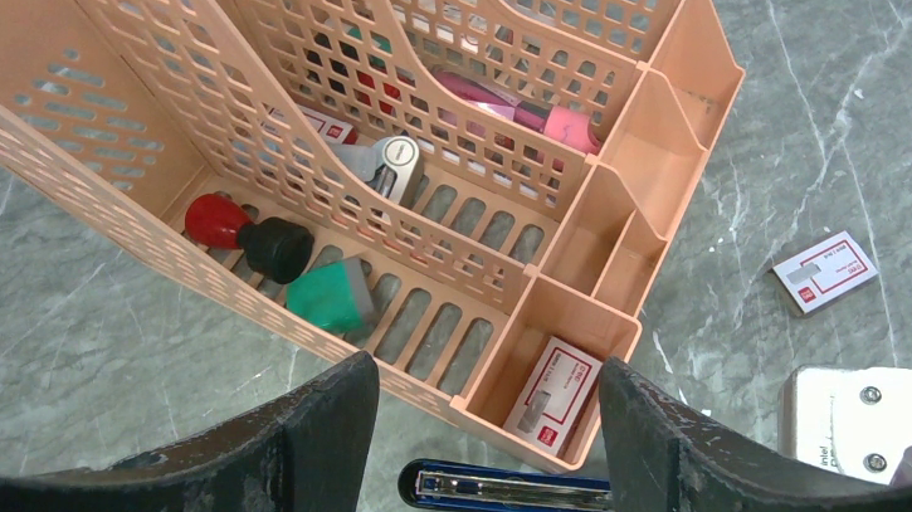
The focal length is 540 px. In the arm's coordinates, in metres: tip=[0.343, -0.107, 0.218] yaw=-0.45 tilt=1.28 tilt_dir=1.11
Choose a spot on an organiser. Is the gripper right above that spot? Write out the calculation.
Organiser: pixel (127, 103)
Where the gripper would land: (487, 437)
Error right in the image ≈ -0.213 m
Error up in the image ≈ 0.180 m
Image right, in the arm's axes = (cos(yaw), sin(yaw)) = (cos(-0.45), sin(-0.45)) = (0.900, -0.435)
Image up, in the arm's axes = (-sin(yaw), cos(yaw)) = (0.435, 0.900)
Move = error right * image right + error up * image up = -0.213 * (0.900, -0.435) + 0.180 * (0.435, 0.900) = (-0.113, 0.255) m
Target = tip + move = (0.343, -0.107) + (-0.113, 0.255) = (0.230, 0.148) m
Distance to move = sqrt((-0.113)^2 + 0.255^2) = 0.279 m
Lined up (within 0.02 m)? 0.279 >= 0.02, so no
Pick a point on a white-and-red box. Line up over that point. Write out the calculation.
White-and-red box: pixel (830, 267)
Where the gripper would land: (487, 437)
Error right in the image ≈ 0.241 m
Error up in the image ≈ 0.131 m
Image right, in the arm's axes = (cos(yaw), sin(yaw)) = (cos(-0.45), sin(-0.45)) = (0.900, -0.435)
Image up, in the arm's axes = (-sin(yaw), cos(yaw)) = (0.435, 0.900)
Move = error right * image right + error up * image up = 0.241 * (0.900, -0.435) + 0.131 * (0.435, 0.900) = (0.274, 0.013) m
Target = tip + move = (0.343, -0.107) + (0.274, 0.013) = (0.617, -0.094) m
Distance to move = sqrt(0.274^2 + 0.013^2) = 0.274 m
Lined up to begin with (within 0.02 m)? 0.274 >= 0.02, so no
